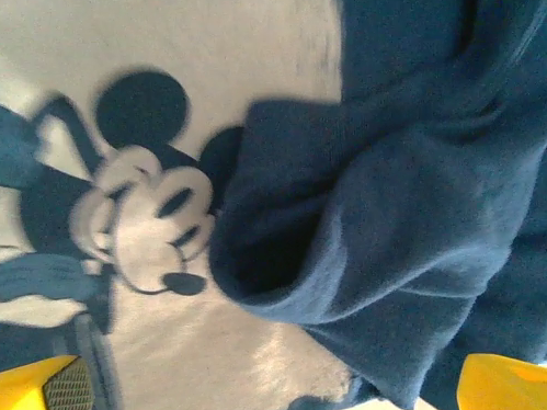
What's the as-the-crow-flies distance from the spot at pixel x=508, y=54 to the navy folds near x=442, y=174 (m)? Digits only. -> 0.050
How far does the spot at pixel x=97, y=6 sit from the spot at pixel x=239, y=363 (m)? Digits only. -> 0.140
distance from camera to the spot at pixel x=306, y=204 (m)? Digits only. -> 0.149
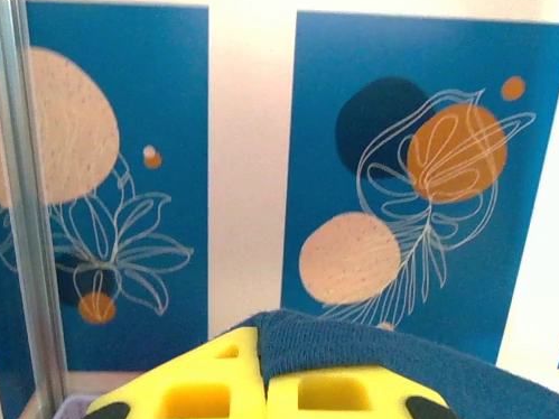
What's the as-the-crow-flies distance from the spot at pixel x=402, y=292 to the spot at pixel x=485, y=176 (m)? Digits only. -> 0.238
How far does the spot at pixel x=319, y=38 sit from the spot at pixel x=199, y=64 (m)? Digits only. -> 0.175
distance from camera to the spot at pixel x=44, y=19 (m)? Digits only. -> 0.572
